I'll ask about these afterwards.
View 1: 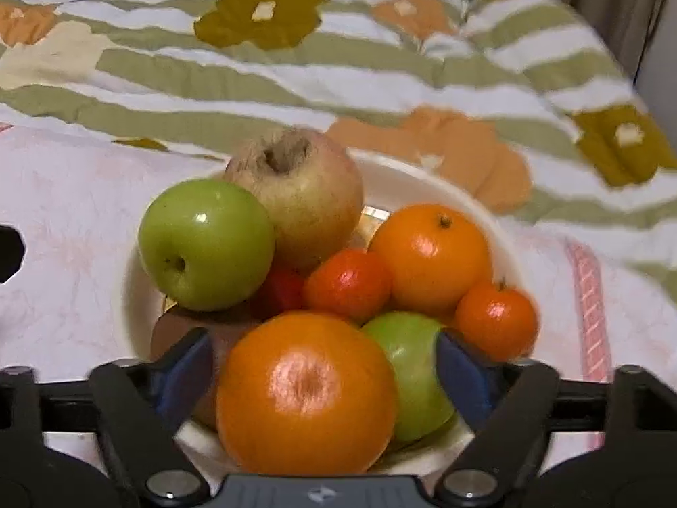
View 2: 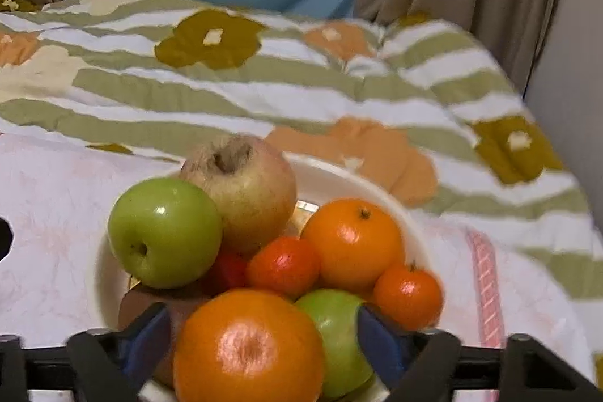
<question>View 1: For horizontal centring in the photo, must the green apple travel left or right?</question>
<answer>right</answer>
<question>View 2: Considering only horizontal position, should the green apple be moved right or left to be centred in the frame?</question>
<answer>right</answer>
